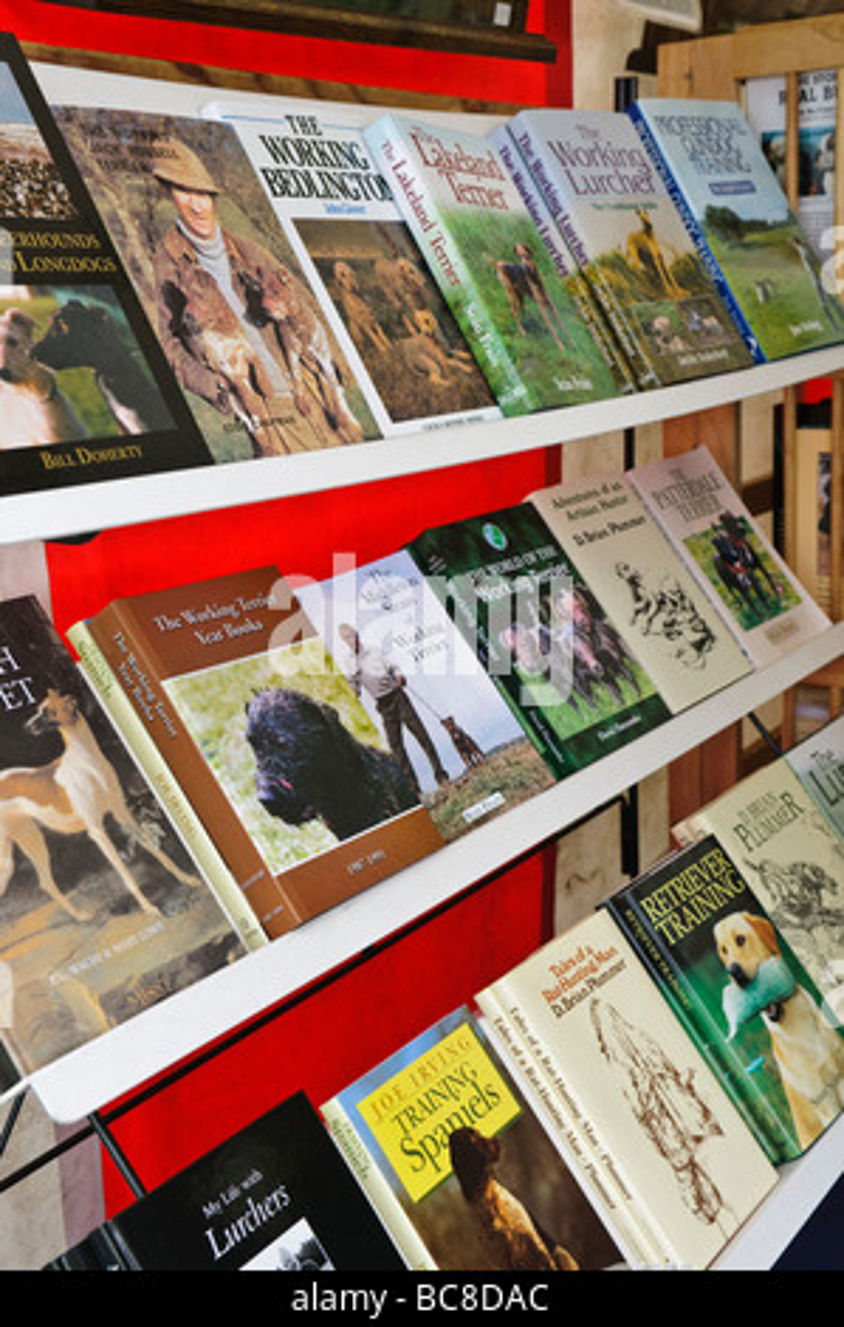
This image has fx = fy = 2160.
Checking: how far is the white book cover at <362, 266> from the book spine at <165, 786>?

40 cm

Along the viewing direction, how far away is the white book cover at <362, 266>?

144 cm

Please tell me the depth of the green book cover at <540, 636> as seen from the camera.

159 cm

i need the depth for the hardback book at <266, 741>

131 cm

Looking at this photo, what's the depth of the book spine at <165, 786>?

126 cm

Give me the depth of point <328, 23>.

162 cm

